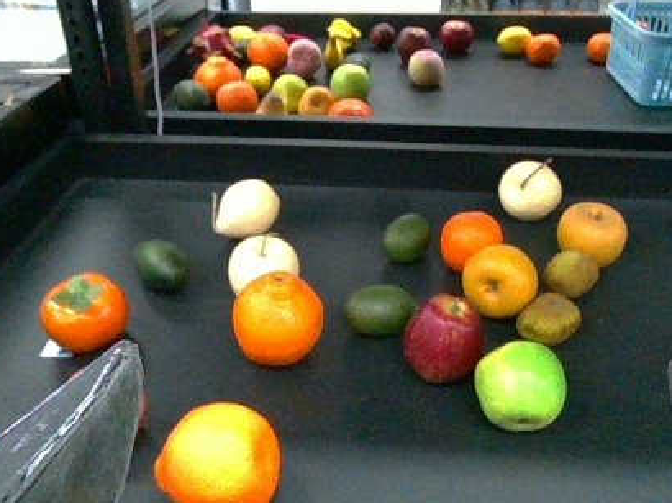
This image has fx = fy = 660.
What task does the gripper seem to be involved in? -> It seems to be picking or sorting fruit on a dark surface.
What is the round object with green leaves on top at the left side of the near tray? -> It looks like a persimmon.
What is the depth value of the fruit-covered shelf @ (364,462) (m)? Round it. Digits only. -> 0.60
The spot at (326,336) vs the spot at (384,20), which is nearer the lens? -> spot at (326,336)
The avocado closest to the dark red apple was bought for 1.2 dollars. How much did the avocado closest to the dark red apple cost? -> 1.2 dollars
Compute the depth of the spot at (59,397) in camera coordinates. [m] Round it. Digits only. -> 0.08
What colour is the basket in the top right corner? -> The basket is light blue.
